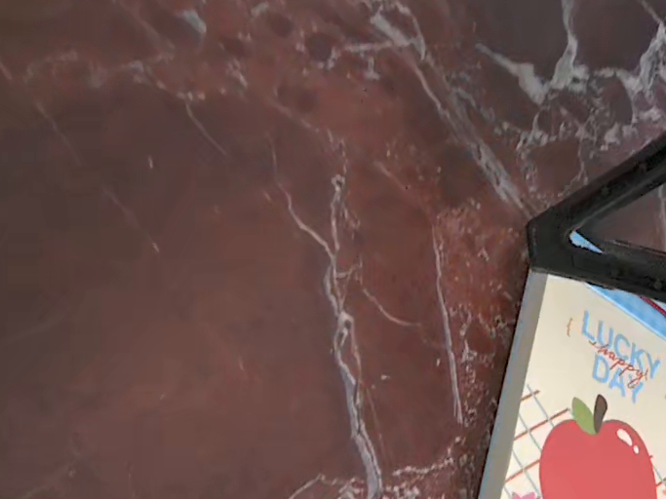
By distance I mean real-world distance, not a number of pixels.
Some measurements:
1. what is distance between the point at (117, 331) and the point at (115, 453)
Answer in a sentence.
A straight line from the point at (117, 331) to the point at (115, 453) would be 0.031 m long.
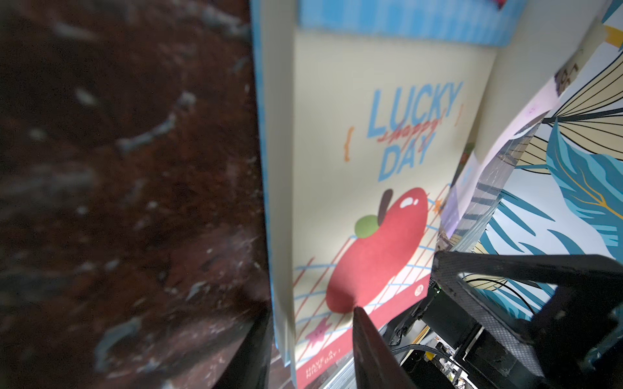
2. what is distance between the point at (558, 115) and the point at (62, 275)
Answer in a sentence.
A straight line from the point at (558, 115) to the point at (62, 275) would be 0.626 m long.
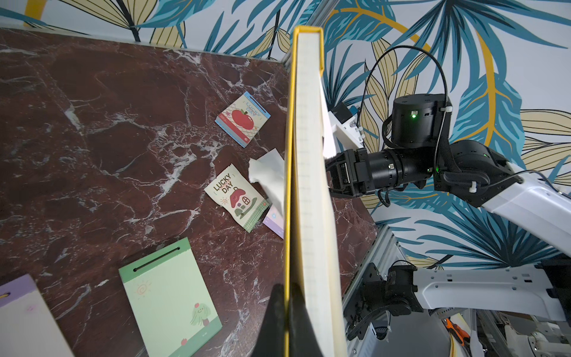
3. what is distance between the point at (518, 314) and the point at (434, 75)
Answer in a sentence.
A straight line from the point at (518, 314) to the point at (434, 75) would be 0.540 m long.
